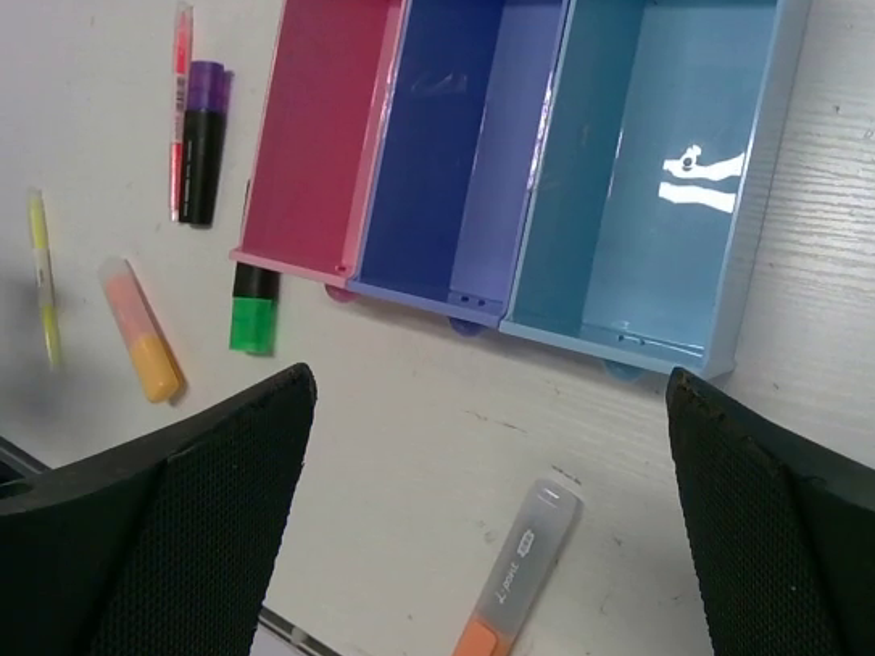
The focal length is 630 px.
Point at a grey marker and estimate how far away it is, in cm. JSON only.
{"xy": [516, 590], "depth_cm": 29.7}
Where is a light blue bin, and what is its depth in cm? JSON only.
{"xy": [677, 123], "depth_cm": 27.5}
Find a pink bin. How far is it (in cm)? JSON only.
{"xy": [331, 107], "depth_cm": 32.9}
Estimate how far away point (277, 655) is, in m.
0.365
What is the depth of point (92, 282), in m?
0.471
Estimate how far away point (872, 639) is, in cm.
6.6
